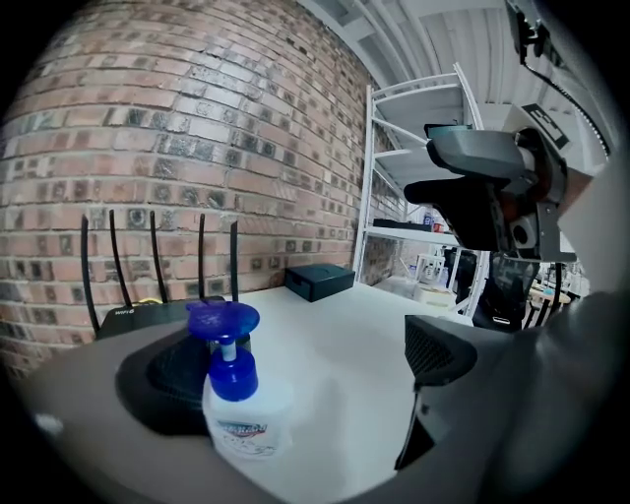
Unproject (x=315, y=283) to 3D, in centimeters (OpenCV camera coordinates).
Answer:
(0.2, 10.1, 42.6)

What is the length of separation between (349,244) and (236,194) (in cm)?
61.2

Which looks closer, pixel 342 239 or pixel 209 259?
pixel 209 259

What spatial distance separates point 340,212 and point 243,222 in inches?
17.97

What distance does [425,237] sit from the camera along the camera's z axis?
1.817 feet

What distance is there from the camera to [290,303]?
411 mm

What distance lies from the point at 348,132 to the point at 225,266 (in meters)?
0.837

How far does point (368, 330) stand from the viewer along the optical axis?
31.5 centimetres

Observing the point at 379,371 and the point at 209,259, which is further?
the point at 209,259

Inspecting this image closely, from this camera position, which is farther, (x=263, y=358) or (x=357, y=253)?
(x=357, y=253)

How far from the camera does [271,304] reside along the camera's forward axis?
1.281 feet

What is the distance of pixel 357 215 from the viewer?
820mm

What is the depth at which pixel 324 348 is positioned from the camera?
249 mm

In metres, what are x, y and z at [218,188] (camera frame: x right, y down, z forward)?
(-0.251, -0.158, 0.332)

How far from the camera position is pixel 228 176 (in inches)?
13.57

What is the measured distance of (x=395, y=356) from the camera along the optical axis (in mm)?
228

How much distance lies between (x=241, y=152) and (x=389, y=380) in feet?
1.991

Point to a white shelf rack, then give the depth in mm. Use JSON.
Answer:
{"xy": [413, 168], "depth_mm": 758}

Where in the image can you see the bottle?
(241, 405)
